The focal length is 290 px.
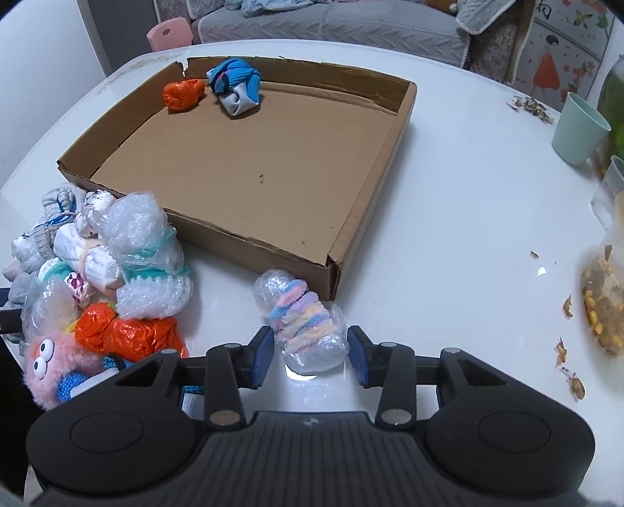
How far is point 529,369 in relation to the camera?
0.148m

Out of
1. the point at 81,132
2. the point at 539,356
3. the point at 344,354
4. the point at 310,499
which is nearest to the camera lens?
the point at 310,499

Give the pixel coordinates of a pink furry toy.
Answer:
(47, 363)

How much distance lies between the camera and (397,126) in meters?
0.191

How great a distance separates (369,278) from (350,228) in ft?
0.169

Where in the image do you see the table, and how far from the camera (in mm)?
(449, 195), 219 mm

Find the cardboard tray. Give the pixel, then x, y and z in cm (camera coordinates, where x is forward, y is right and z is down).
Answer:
(351, 234), at (14.5, 2.1, -1.6)

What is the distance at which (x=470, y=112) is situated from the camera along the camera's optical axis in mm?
286

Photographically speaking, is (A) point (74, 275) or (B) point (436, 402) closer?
(B) point (436, 402)

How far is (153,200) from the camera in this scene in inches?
5.22

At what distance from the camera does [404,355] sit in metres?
0.088

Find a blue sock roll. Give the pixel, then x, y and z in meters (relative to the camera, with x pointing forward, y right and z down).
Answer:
[234,86], at (0.251, -0.078, -0.187)

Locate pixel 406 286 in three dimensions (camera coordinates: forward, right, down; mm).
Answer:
(183, 63, 13)

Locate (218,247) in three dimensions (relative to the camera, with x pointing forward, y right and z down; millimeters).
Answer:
(178, -58, -13)

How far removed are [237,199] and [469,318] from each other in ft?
0.630

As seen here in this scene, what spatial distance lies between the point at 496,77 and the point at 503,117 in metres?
0.886

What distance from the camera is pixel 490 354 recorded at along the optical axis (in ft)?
0.514

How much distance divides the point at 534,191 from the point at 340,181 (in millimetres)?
203

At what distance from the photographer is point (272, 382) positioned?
6.24 inches

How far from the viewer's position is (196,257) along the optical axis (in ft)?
0.659

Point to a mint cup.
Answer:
[577,133]

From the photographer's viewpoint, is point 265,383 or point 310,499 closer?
point 310,499
